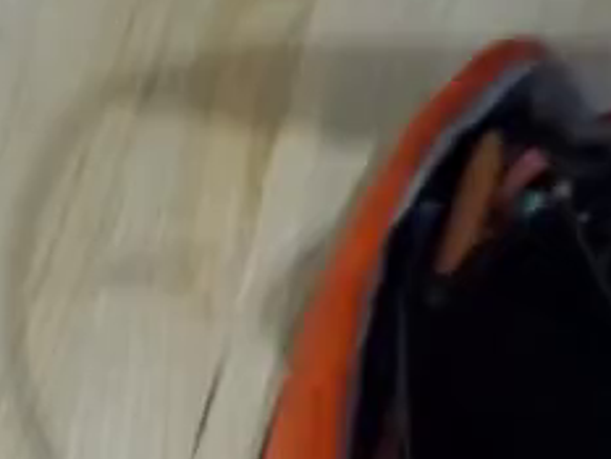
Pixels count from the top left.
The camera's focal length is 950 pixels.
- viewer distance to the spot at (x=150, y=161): 32.7cm
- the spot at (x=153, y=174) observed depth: 32.7cm
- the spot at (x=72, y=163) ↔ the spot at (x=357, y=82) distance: 10.1cm
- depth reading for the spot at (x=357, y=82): 32.2cm
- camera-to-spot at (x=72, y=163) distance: 33.0cm
